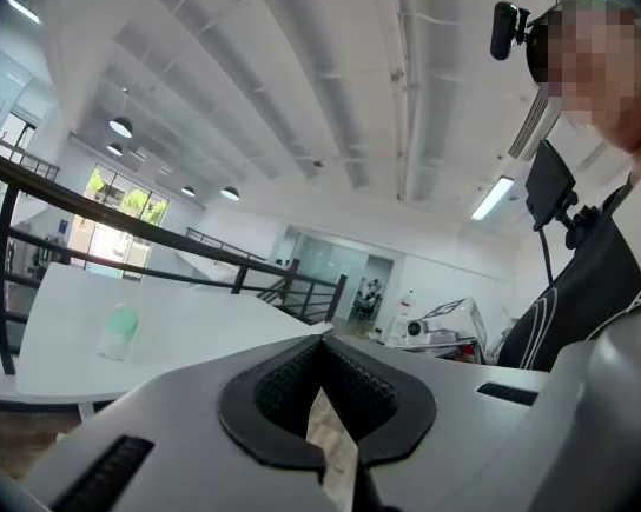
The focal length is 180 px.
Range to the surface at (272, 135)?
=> Its depth is about 390.8 centimeters.
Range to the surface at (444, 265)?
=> Its depth is about 368.6 centimeters.
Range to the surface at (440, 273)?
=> Its depth is about 368.1 centimeters.
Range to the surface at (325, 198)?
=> Its depth is about 529.8 centimeters.
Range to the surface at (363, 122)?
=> Its depth is about 273.2 centimeters.
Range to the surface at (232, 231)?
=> Its depth is about 645.7 centimeters.
